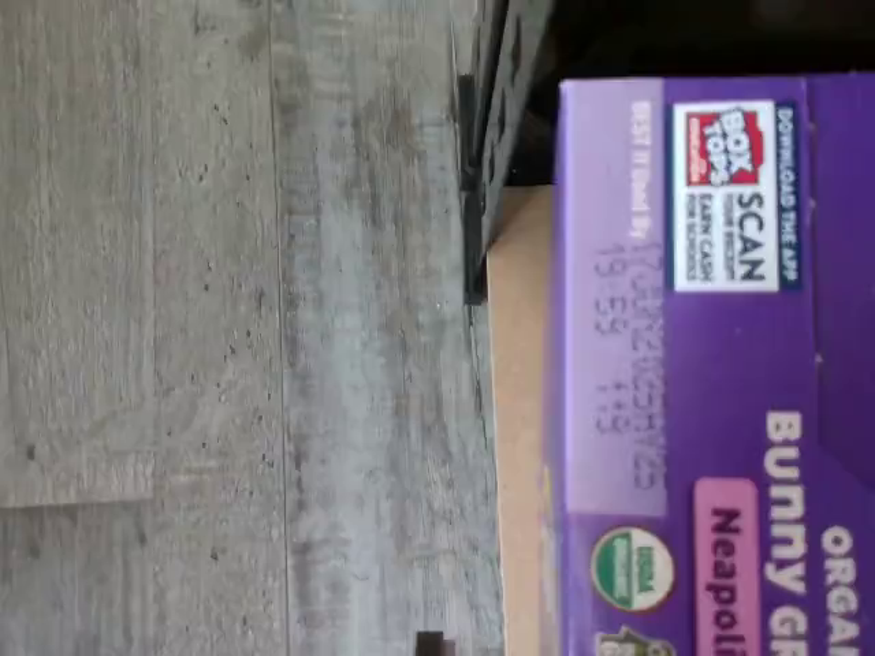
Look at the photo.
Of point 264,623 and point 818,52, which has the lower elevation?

Point 264,623

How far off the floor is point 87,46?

0 millimetres

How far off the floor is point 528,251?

74 millimetres

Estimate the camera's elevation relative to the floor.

375 millimetres

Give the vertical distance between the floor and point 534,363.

74 millimetres

